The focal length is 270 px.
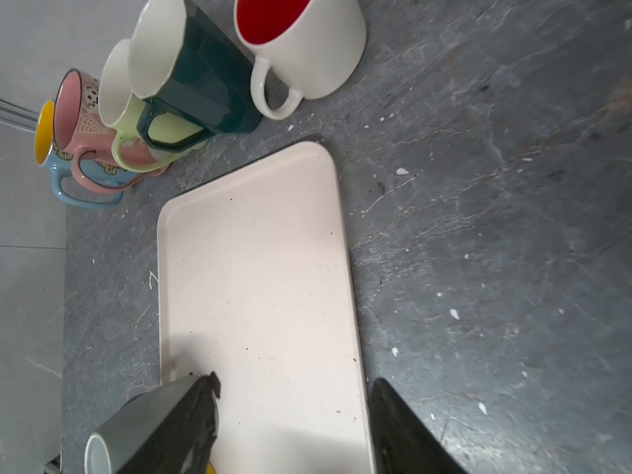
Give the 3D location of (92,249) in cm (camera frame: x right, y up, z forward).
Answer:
(-43.6, -2.3, 47.7)

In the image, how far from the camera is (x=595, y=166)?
0.556 ft

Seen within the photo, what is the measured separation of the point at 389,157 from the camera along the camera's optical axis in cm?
22.4

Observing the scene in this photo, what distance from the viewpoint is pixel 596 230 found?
0.17m

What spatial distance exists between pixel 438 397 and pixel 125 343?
1.447 ft

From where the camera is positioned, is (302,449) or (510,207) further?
(302,449)

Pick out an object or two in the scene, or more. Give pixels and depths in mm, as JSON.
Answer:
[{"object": "grey mug", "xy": [135, 427], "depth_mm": 230}]

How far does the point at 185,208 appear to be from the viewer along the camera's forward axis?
1.120 feet

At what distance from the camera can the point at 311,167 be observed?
0.25 metres

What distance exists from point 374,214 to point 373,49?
136 millimetres

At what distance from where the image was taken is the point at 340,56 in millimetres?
218

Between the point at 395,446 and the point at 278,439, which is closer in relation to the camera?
the point at 395,446

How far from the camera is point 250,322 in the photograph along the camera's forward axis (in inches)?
10.84

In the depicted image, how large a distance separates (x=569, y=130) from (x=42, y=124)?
57.1cm

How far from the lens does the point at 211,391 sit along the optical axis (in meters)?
0.08

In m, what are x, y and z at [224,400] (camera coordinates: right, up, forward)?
(-0.103, -0.169, 0.285)

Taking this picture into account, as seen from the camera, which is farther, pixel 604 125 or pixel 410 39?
pixel 410 39

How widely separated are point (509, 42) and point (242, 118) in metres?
0.22
